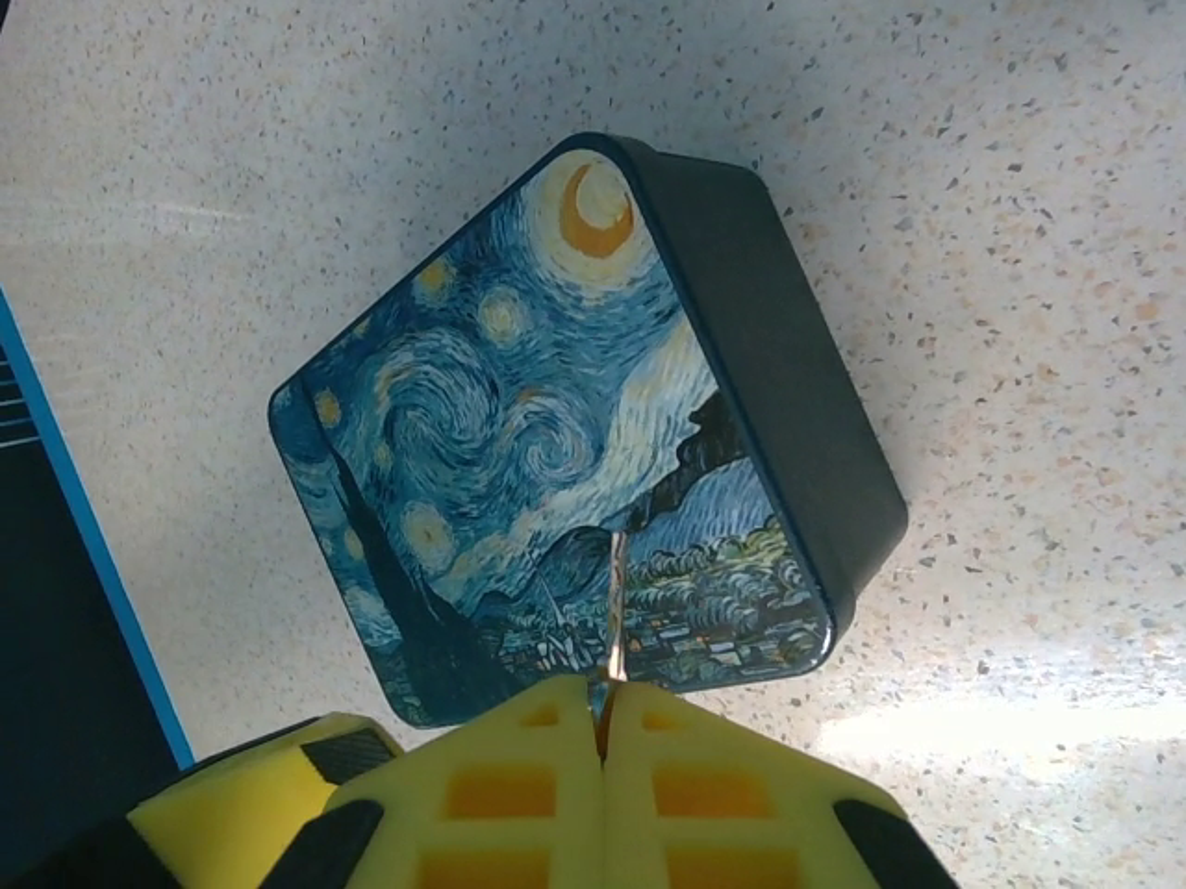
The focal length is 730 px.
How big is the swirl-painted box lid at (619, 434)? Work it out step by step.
Actual size ≈ 18.2 cm
Edges: (328, 561), (831, 342)
Size in the image = √((831 - 328)² + (561 - 342)²) = 549 px
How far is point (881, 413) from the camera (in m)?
0.207
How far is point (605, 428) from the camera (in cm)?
17.2
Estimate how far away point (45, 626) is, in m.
0.616
